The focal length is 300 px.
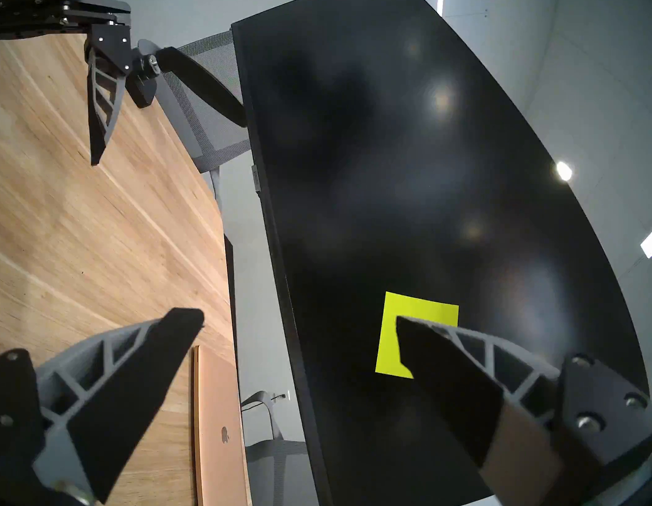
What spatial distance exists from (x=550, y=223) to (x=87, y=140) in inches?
22.67

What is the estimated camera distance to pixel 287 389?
2399 mm

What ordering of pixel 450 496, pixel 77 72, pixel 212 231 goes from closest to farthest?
pixel 450 496 → pixel 77 72 → pixel 212 231

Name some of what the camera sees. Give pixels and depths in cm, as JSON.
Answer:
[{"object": "wide curved black monitor", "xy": [441, 194], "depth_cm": 34.5}]

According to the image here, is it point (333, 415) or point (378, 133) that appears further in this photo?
point (378, 133)

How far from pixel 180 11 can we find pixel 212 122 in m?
0.910

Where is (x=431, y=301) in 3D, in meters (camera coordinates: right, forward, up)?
(0.106, 0.305, -0.049)

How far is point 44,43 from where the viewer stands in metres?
0.257

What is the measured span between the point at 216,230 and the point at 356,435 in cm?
67.8

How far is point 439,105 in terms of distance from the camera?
0.385 m

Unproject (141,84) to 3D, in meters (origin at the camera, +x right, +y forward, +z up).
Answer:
(-0.341, 0.483, 0.314)

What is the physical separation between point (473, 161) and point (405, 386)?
264mm

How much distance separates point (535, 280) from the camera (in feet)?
0.978

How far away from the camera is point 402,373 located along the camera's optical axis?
28.9cm

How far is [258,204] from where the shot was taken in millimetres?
2693

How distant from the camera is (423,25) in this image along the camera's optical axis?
0.440 metres

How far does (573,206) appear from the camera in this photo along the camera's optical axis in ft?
1.026

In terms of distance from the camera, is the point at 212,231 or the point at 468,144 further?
the point at 212,231
